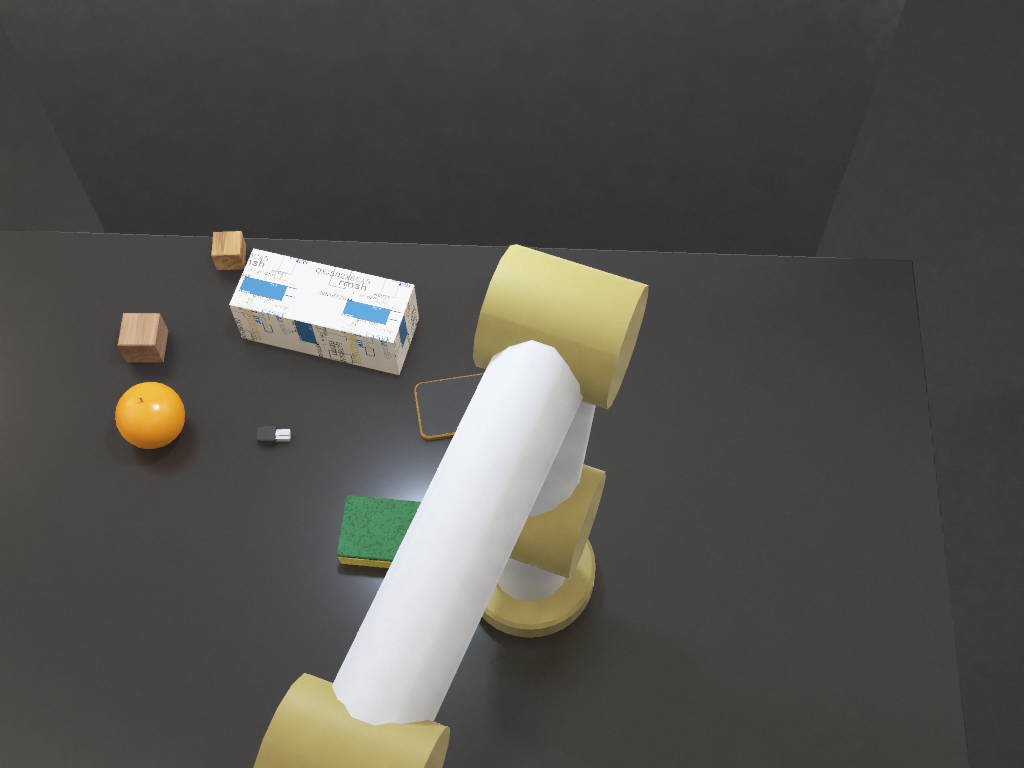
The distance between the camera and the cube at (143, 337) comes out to 146 cm.
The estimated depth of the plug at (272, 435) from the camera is 144 cm.
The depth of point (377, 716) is 91 cm.
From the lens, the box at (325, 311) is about 144 cm away.
